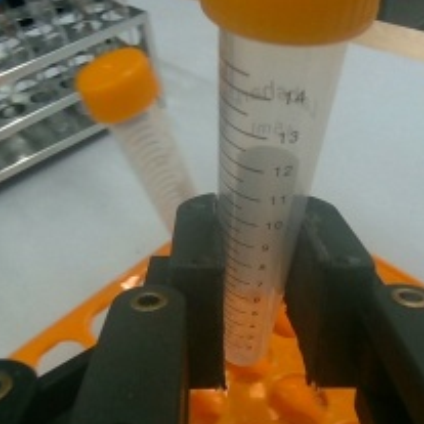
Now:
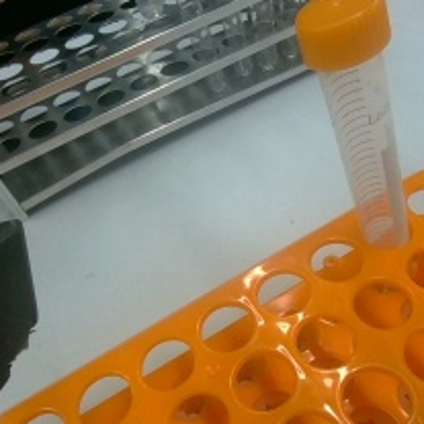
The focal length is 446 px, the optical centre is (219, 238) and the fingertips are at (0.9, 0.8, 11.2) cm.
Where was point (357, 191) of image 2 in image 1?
[168, 221]
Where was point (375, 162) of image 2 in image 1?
[178, 196]
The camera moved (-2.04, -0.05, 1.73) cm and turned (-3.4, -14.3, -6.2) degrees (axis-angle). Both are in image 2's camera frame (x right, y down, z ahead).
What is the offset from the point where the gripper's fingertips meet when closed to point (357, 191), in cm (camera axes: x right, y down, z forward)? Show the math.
In image 1: (168, 221)
Lens distortion: small
Corrected for the turn = (168, 221) rotated by (3.4, 14.3, 6.2) degrees = (283, 195)
Parallax in x = 283 - 357 = -74 px
Pixels from centre = 283 - 219 = 64 px
Depth = (focal length * move right - pixels from centre * move ahead) / parallax = (446 * (-2.04) - 64 * 1.73) / (-74) = (-909.84 - 110.72) / (-74) = -1020.56 / (-74) = 13.8 cm
Right of the camera = (x - centre x) * depth / focal length = (357 - 219) * 13.8 / 446 = 4.3 cm
Down from the camera = (y - centre y) * depth / focal length = (191 - 238) * 13.8 / 446 = -1.5 cm
Offset = (right, down, depth) - fingertips = (4.3, -1.5, 13.8) - (0.9, 0.8, 11.2) = (3.4, -2.3, 2.6) cm
Would closing now pinch that exact spot? no
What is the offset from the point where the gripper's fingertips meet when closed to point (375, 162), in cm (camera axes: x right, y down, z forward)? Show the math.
In image 1: (178, 196)
Lens distortion: small
Corrected for the turn = (178, 196) rotated by (3.4, 14.3, 6.2) degrees = (296, 170)
Parallax in x = 296 - 375 = -79 px
Pixels from centre = 296 - 219 = 77 px
Depth = (focal length * move right - pixels from centre * move ahead) / parallax = (446 * (-2.04) - 77 * 1.73) / (-79) = (-909.84 - 133.21) / (-79) = -1043.05 / (-79) = 13.2 cm
Right of the camera = (x - centre x) * depth / focal length = (375 - 219) * 13.2 / 446 = 4.6 cm
Down from the camera = (y - centre y) * depth / focal length = (162 - 238) * 13.2 / 446 = -2.2 cm
Offset = (right, down, depth) - fingertips = (4.6, -2.2, 13.2) - (0.9, 0.8, 11.2) = (3.7, -3.0, 2.0) cm
Would closing now pinch that exact spot? no
